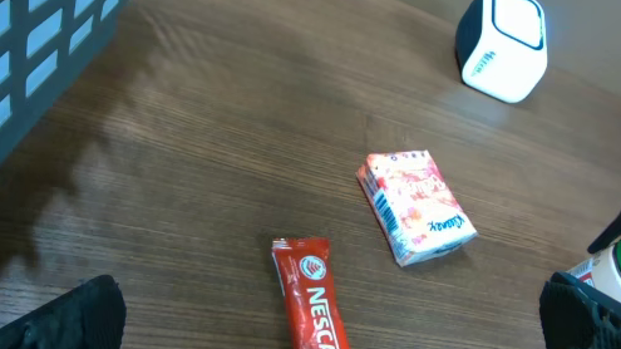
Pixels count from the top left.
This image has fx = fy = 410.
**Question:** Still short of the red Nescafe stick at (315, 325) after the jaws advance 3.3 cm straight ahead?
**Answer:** yes

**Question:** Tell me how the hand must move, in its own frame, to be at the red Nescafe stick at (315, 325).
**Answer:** left by 0.8 cm, down by 9.0 cm, forward by 6.9 cm

